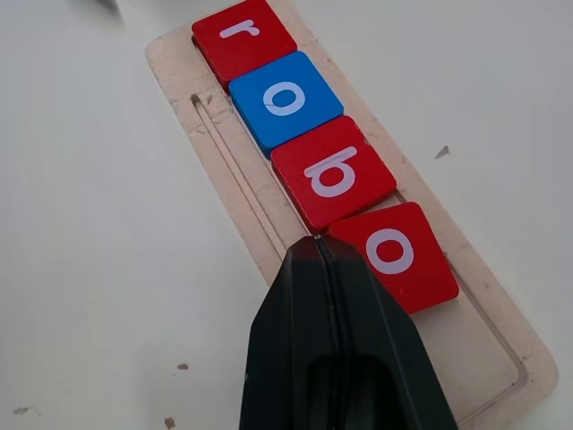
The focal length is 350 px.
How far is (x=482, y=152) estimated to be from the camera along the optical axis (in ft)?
0.391

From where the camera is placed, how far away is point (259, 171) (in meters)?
0.113

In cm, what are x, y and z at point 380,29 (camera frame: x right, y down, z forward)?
(3.8, -7.1, 13.4)

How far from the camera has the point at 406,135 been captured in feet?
0.400

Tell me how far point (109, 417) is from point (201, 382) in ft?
0.091

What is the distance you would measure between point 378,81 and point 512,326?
0.296 feet

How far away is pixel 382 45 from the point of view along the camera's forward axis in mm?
132

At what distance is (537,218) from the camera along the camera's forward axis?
11.2 cm

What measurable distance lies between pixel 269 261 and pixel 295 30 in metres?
0.083

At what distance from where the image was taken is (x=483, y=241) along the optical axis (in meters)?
0.111

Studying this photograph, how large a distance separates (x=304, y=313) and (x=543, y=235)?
0.303 ft

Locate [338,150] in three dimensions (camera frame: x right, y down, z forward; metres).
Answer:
(0.018, -0.020, 0.109)

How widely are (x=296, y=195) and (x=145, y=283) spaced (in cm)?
5.5

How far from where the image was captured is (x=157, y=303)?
108 millimetres

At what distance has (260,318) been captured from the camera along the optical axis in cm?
6.9

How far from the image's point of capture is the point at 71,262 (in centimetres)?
11.3

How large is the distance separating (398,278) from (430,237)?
0.015 metres

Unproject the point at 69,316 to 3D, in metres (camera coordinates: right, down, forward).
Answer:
(-0.066, 0.032, 0.108)
